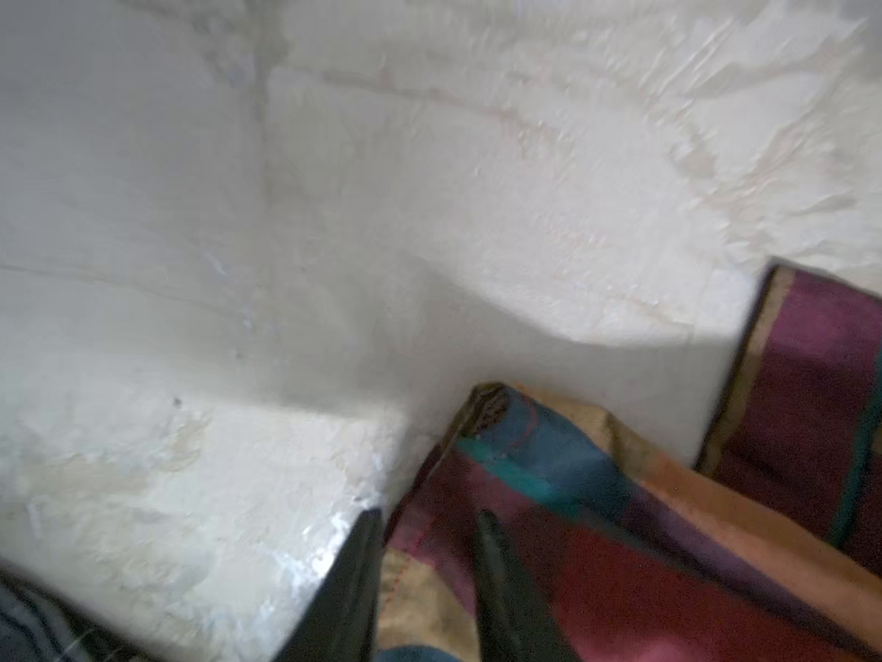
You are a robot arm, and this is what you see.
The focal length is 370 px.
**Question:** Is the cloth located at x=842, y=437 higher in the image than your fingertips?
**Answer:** Yes.

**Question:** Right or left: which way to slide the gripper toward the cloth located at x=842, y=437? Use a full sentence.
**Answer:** Measured against the claw, the cloth located at x=842, y=437 lies right.

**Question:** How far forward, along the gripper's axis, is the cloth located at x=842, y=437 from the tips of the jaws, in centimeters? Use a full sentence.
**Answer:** Ignoring sideways offset, the cloth located at x=842, y=437 is ahead of the fingertips along the gripper's pointing direction by 2.4 centimeters.

